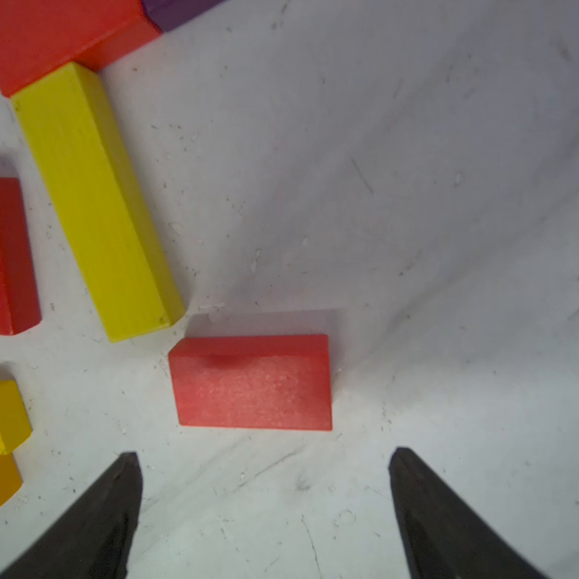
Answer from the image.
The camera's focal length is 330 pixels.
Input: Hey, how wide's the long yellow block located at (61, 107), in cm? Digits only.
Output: 3.1
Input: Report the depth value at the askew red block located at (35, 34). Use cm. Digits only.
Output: 10.6
